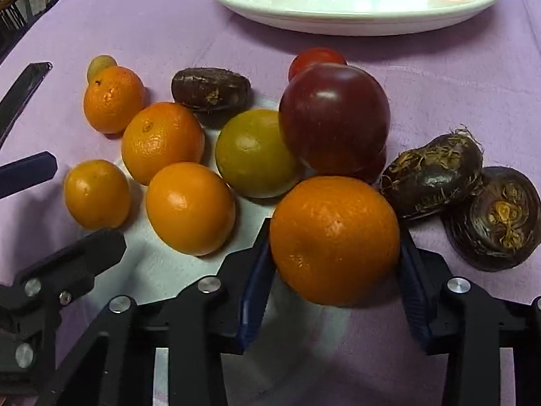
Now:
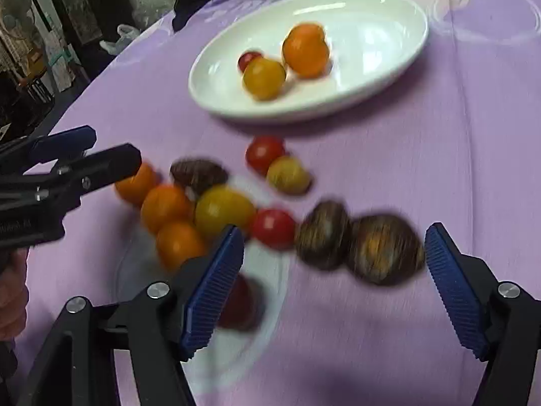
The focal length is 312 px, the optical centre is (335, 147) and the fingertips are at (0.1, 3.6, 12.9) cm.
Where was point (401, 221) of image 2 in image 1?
[528, 181]
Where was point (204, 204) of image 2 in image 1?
[229, 133]
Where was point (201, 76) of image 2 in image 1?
out of view
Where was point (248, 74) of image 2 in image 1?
out of view
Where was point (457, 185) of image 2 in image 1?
out of view
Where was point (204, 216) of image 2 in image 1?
[231, 151]
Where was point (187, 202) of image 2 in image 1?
[197, 128]
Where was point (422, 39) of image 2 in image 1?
out of view
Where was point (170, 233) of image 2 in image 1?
[173, 179]
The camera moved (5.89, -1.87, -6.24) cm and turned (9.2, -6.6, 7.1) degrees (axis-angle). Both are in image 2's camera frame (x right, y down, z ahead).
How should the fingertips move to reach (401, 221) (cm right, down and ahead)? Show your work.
Same point in image 1: (528, 181)
Lens distortion: too large to triangulate
Depth by eye ≈ 16.0 cm
Right of the camera ≈ 3.5 cm
Down from the camera ≈ 3.9 cm
From the fingertips = (right, down, depth) - fingertips = (3.5, 3.9, 16.0) - (0.1, 3.6, 12.9) = (3.4, 0.3, 3.1) cm
Would closing now pinch that exact spot? no
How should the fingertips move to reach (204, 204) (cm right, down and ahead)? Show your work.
Same point in image 1: (229, 133)
Lens distortion: too large to triangulate
Depth by eye ≈ 18.3 cm
Right of the camera ≈ -8.3 cm
Down from the camera ≈ 3.6 cm
From the fingertips = (right, down, depth) - fingertips = (-8.3, 3.6, 18.3) - (0.1, 3.6, 12.9) = (-8.4, 0.0, 5.4) cm
Would closing now pinch that exact spot? no
